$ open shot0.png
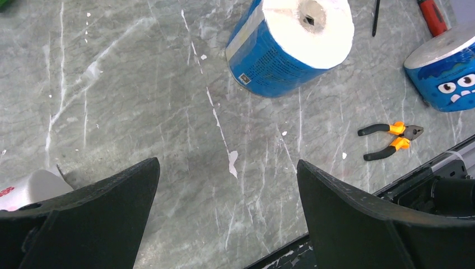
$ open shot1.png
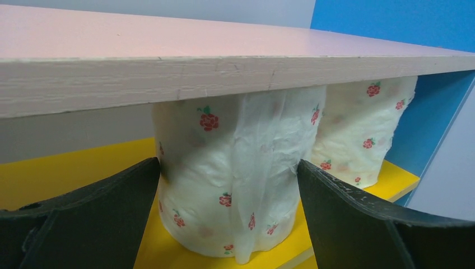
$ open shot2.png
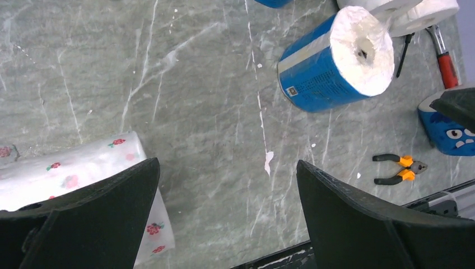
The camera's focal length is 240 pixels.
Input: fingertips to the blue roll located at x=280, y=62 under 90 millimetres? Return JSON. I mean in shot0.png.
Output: {"value": false}
